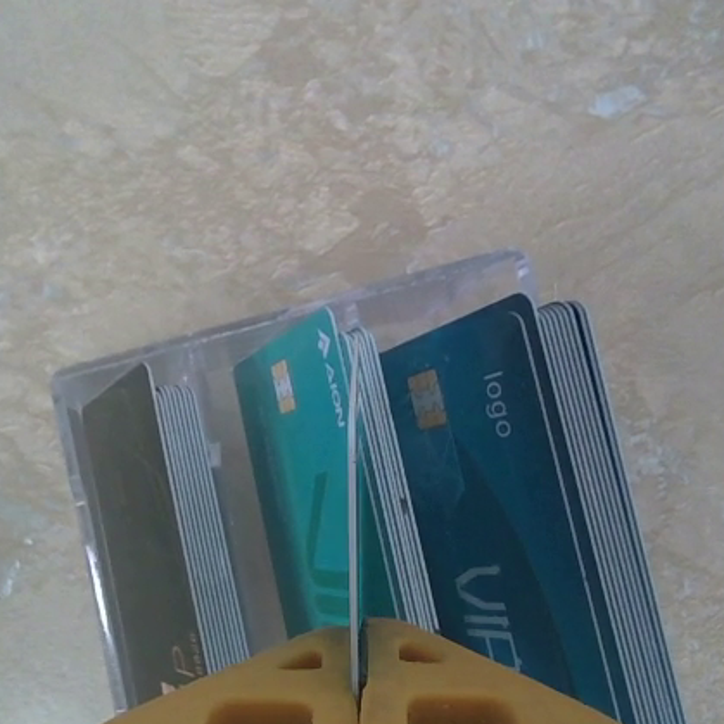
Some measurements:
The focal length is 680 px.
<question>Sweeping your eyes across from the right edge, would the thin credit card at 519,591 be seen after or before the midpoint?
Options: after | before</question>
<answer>before</answer>
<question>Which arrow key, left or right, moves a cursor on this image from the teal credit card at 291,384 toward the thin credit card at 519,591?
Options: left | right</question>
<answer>right</answer>
